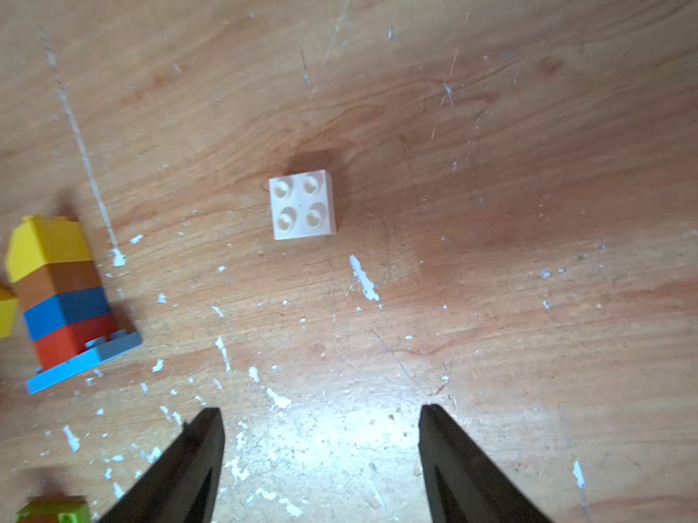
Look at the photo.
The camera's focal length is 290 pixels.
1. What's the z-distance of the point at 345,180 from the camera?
roughly 17.2 centimeters
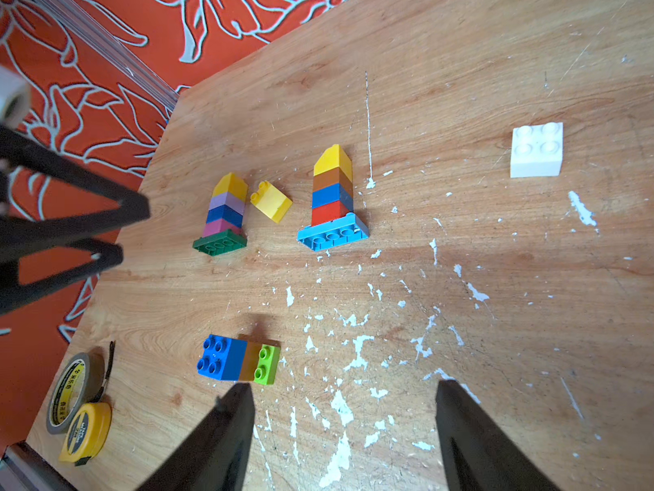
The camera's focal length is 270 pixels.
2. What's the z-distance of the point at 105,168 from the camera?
roughly 65.9 centimeters
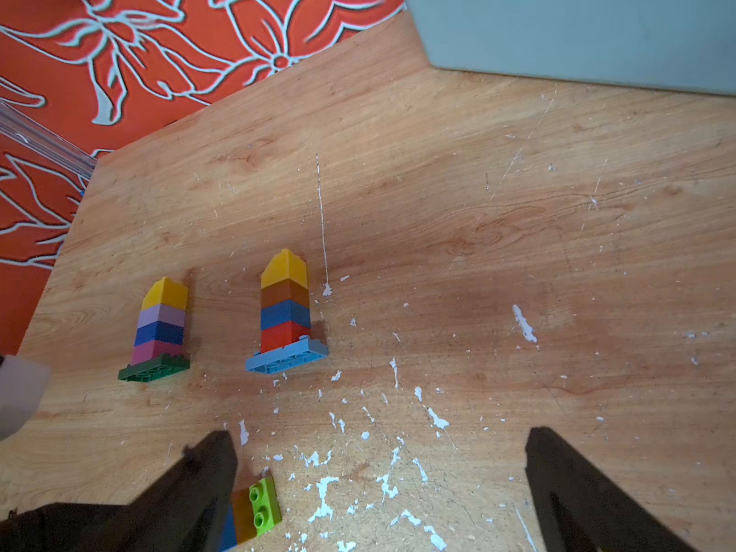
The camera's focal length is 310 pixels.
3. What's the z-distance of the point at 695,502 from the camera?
roughly 16.0 centimeters
